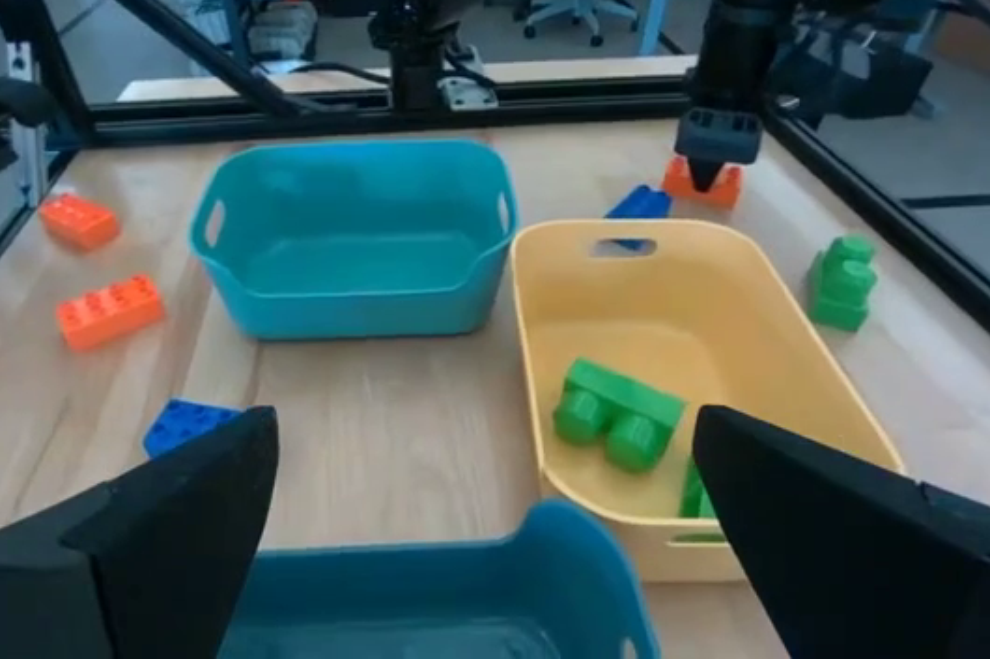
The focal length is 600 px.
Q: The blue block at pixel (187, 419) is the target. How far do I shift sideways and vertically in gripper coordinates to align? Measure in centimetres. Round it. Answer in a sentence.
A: To line the gripper up with the blue block at pixel (187, 419) in its own frame, it should move 14 cm to the left and 11 cm down.
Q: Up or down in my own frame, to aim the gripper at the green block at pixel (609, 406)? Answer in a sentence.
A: For pointing at the green block at pixel (609, 406), the required vertical shift in the gripper frame is down.
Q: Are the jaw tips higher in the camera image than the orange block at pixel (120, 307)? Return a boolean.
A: False.
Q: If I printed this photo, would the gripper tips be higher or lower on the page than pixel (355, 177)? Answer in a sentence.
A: In the photo, the gripper tips appear lower than pixel (355, 177).
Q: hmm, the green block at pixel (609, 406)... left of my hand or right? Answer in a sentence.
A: The side of the gripper that the green block at pixel (609, 406) is on is the right.
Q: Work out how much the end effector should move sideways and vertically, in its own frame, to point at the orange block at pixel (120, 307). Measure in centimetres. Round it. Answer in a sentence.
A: Aligning the claw with the orange block at pixel (120, 307) in the gripper's own frame takes 22 cm to the left and 7 cm down.
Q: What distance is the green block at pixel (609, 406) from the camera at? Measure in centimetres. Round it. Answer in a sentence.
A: The distance from the camera to the green block at pixel (609, 406) comes out to 32 cm.
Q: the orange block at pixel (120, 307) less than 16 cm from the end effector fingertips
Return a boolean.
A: False
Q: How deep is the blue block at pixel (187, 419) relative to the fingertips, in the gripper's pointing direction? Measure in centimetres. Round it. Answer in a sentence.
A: In the pointing direction, the distance still to close between the jaws and the blue block at pixel (187, 419) is 19 cm.
